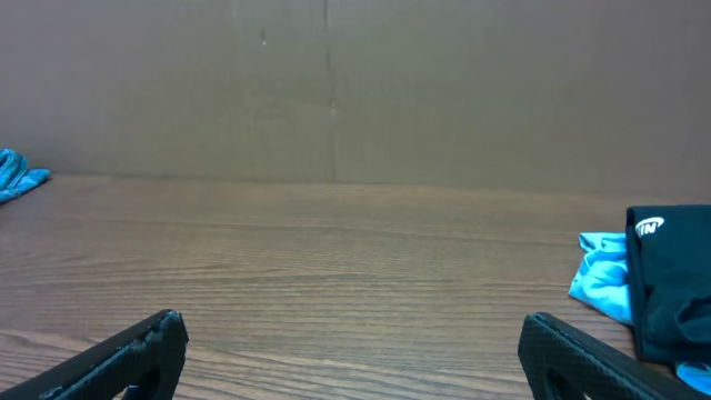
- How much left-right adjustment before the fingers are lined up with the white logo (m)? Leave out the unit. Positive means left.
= -0.290
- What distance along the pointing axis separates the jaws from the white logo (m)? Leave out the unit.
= 0.239
